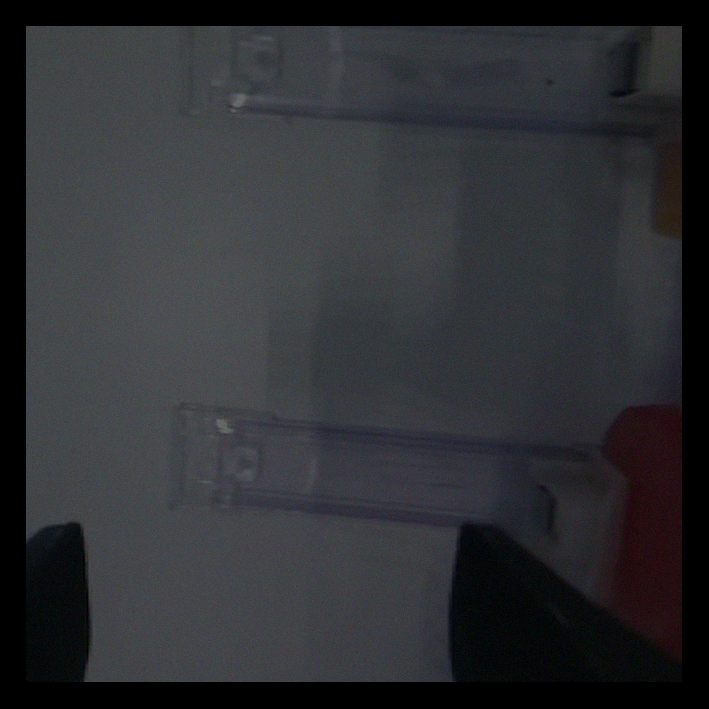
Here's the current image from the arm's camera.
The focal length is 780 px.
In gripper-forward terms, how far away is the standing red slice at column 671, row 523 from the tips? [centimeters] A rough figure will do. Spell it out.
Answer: seven centimetres
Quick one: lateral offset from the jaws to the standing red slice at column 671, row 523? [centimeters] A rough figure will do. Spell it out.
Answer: right ten centimetres
